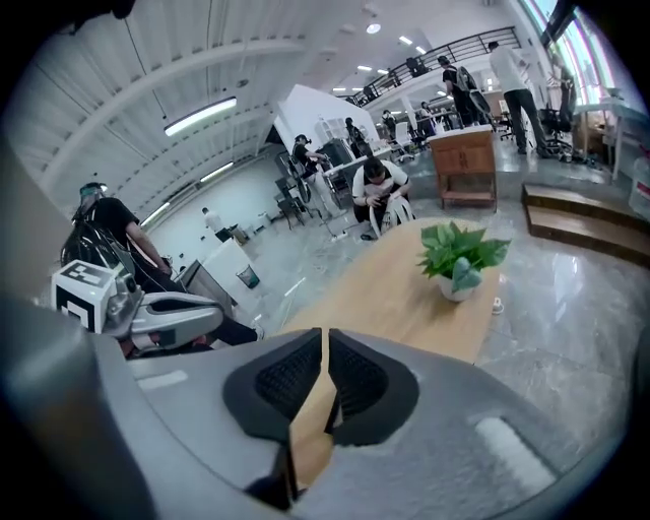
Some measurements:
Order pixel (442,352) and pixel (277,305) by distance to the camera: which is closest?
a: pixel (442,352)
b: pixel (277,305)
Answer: a
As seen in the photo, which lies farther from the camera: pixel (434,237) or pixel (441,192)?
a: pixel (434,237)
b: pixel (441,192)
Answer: b
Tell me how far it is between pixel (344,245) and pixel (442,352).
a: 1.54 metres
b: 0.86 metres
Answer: a
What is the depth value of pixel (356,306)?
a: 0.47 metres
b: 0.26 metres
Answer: a
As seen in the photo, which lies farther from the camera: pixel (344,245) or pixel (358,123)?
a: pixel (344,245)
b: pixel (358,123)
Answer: b
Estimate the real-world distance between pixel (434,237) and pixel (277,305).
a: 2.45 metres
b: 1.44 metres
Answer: b
